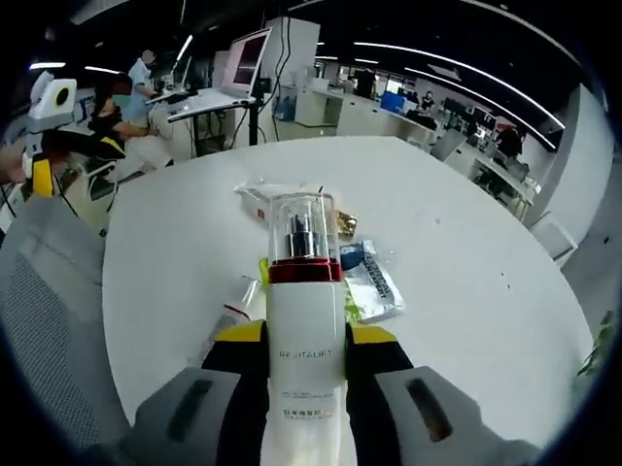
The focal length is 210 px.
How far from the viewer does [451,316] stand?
0.710ft

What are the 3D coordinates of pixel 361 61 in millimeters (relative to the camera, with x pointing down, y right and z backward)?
(-4513, 1385, -3829)

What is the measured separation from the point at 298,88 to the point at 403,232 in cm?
372.3

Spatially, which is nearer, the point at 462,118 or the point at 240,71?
the point at 240,71

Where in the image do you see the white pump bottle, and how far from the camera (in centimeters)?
[304, 320], 8.7 centimeters

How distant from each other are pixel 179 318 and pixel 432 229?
441 mm

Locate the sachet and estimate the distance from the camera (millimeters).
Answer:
(374, 286), 241 millimeters

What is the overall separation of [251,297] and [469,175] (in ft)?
8.351

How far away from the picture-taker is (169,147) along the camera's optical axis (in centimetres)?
120.3

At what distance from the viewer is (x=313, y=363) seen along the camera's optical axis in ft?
0.260

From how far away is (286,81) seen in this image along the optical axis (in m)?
3.126

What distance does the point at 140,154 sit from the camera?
1.019m

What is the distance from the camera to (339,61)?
3937 mm

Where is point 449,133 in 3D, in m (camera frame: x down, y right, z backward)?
(-1.004, 1.412, -1.511)

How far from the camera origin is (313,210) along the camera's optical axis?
0.111m

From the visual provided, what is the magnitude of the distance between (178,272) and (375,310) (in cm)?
24.9

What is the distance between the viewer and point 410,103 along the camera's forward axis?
85.23 inches

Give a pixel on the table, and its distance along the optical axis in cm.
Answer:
[466,291], 24.8 cm

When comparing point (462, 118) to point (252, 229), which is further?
point (462, 118)

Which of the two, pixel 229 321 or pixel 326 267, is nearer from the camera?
pixel 326 267
